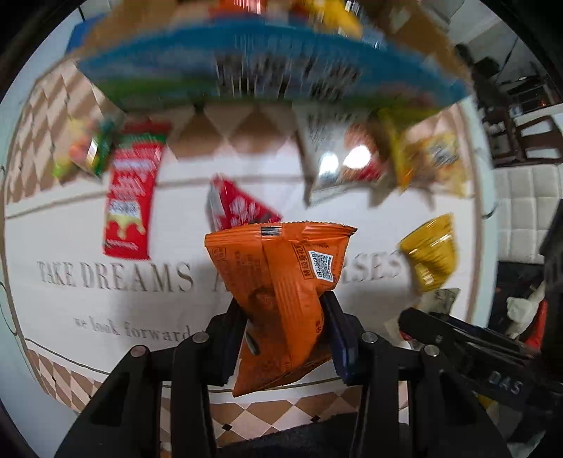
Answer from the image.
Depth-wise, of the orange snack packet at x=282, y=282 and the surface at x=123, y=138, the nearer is the orange snack packet at x=282, y=282.
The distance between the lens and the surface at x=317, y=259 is 10.0 cm.
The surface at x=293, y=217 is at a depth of 18.9 cm.
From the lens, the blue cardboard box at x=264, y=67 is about 12.7 cm away.
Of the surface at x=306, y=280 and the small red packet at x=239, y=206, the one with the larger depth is the small red packet at x=239, y=206.
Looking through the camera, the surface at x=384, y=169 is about 19.1 cm away.
